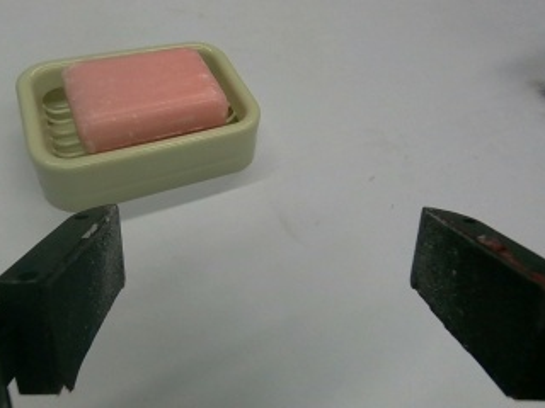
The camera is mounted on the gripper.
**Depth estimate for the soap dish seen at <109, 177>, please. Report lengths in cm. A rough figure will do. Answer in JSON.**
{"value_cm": 18}

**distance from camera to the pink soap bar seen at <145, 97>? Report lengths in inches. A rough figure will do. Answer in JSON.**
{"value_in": 7}

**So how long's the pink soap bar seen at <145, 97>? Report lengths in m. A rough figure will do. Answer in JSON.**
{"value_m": 0.07}

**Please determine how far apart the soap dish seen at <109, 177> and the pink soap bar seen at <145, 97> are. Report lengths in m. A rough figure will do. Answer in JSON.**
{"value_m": 0.04}

